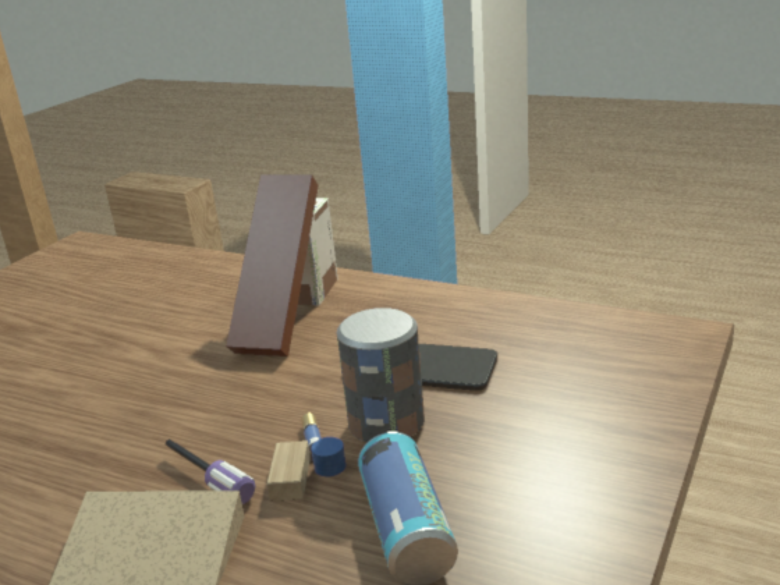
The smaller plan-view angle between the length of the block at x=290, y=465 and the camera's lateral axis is 89°.
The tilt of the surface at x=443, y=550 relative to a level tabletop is 89°.
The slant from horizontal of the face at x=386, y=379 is 90°.
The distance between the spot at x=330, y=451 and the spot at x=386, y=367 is 9.0 cm.
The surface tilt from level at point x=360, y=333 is 1°.
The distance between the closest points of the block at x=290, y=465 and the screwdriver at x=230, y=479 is 1.2 cm.
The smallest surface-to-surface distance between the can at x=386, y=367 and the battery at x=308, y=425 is 2.8 cm.
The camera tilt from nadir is 64°.
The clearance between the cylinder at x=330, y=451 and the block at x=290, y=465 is 0.5 cm.
